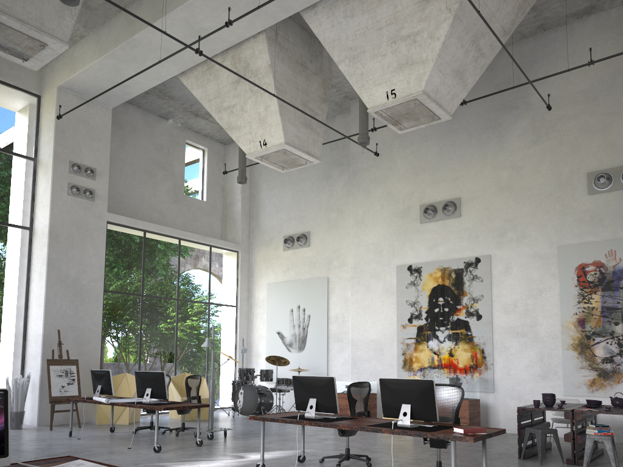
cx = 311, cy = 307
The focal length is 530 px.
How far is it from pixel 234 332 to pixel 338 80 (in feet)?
85.3

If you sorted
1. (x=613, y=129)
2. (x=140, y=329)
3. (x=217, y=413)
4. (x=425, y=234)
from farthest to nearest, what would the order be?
(x=217, y=413)
(x=140, y=329)
(x=425, y=234)
(x=613, y=129)

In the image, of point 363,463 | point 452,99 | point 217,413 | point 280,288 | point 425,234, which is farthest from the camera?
point 280,288

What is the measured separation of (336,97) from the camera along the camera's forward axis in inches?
568

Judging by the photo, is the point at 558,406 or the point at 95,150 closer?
the point at 558,406

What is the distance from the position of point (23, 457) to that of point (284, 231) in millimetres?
10135

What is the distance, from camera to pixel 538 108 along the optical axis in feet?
37.5

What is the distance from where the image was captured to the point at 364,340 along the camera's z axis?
13.7 meters

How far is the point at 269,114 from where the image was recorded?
1078 centimetres

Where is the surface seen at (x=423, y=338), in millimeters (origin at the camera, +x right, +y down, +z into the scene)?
(2640, 724, 12637)

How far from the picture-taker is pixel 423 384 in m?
6.02

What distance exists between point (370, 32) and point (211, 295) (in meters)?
29.2

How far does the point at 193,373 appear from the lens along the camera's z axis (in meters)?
35.0

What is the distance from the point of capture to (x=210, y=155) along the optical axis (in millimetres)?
17135

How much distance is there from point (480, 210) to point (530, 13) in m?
4.04

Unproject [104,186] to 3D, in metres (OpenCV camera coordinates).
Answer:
(-5.13, -3.00, 13.27)

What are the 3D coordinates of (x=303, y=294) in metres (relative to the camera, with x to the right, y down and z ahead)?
(-0.22, -0.40, 15.60)

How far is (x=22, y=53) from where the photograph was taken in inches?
299

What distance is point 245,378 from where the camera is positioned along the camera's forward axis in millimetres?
14060

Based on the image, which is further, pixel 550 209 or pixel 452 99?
pixel 550 209

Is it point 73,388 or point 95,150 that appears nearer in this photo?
point 73,388

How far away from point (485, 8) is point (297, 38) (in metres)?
4.10

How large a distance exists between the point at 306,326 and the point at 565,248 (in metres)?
7.23
